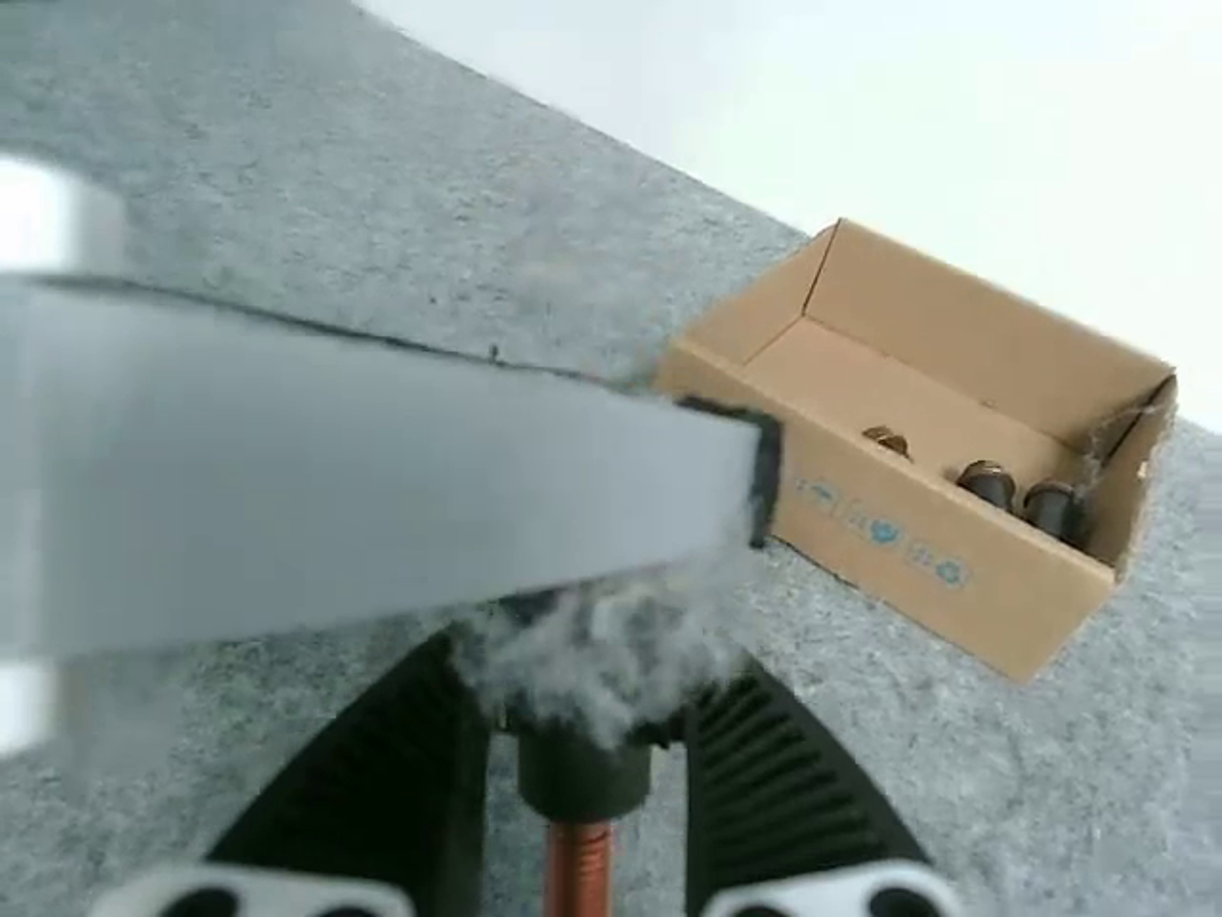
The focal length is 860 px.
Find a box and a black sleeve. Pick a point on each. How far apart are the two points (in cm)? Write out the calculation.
Box: at (898, 545), depth ≈ 26.7 cm
Black sleeve: at (575, 767), depth ≈ 11.0 cm
Gap in the image plane ≈ 9.0 cm
Depth gap = 26.7 − 11.0 = 15.7 cm
Straight-line distance = √(gap in the image plane² + depth gap²) = √(9.0² + 15.7²) = 18.1 cm
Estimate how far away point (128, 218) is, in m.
0.368
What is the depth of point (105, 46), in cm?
49.9
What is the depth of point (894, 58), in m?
0.422
